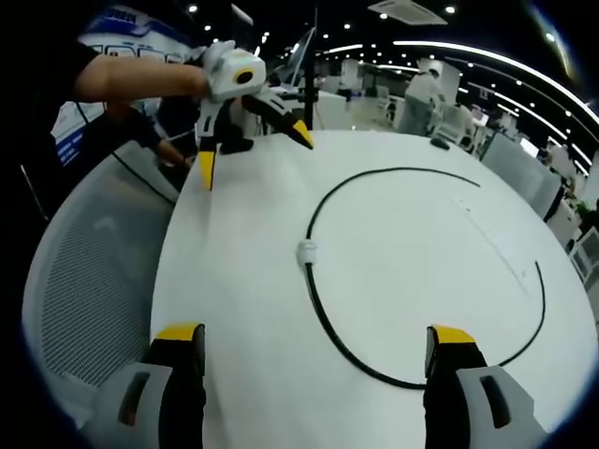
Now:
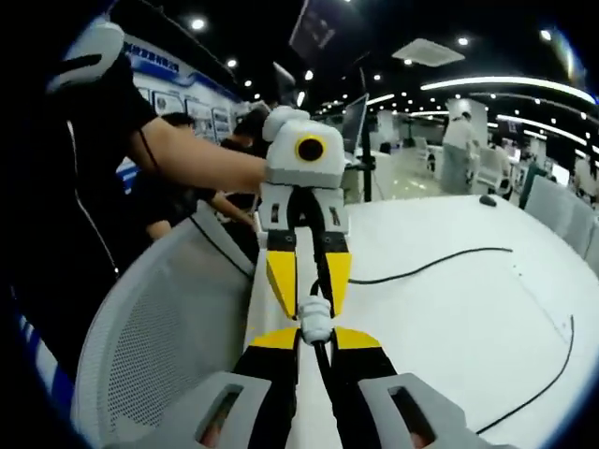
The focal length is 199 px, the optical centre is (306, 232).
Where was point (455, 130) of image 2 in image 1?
[419, 83]
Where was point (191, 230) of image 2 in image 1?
[114, 163]
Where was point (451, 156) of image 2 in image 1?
[412, 108]
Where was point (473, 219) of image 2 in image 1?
[422, 158]
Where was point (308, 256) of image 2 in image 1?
[231, 180]
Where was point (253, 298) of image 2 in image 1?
[172, 224]
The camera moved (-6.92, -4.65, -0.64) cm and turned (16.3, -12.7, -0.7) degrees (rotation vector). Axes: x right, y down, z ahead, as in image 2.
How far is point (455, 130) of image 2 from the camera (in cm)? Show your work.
Match in image 1: (419, 83)
Lens distortion: too large to triangulate
Estimated depth ≈ 252.6 cm
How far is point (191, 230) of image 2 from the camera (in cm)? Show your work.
Match in image 1: (114, 163)
Lens distortion: too large to triangulate
Estimated depth ≈ 30.0 cm
